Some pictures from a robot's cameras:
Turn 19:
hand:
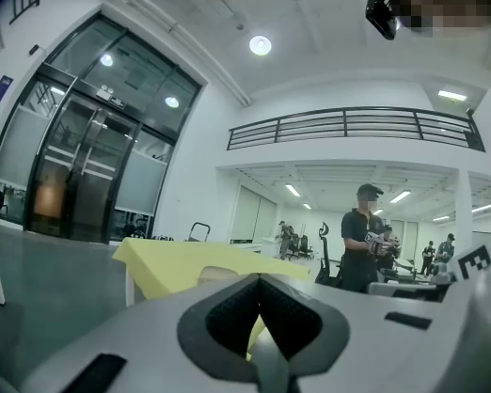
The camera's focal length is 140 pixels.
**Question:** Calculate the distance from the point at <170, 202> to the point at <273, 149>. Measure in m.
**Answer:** approx. 2.54 m

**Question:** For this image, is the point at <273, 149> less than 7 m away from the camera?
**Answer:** yes

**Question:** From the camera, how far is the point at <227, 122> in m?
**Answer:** approx. 4.09 m

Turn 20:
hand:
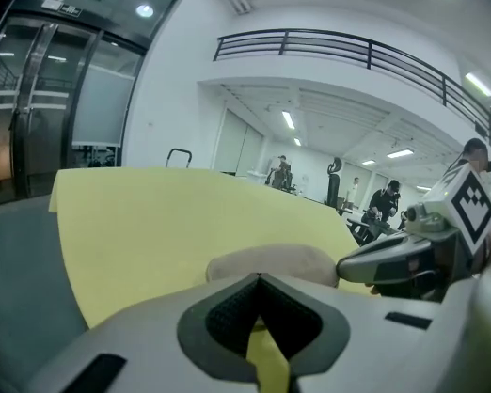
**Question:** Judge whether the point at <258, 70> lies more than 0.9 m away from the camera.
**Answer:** yes

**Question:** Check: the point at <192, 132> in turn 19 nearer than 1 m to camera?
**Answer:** no

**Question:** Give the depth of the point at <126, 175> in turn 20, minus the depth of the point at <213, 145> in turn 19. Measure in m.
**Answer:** -3.33 m

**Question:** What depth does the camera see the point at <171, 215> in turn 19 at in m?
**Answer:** approx. 2.98 m

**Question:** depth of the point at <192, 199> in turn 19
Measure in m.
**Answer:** approx. 3.41 m

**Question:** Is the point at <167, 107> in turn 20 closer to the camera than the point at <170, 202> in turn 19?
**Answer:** yes

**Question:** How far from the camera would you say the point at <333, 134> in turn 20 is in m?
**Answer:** approx. 3.86 m

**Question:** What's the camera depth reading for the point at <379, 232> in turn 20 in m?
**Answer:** approx. 1.52 m

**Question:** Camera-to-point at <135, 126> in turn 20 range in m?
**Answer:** approx. 1.97 m

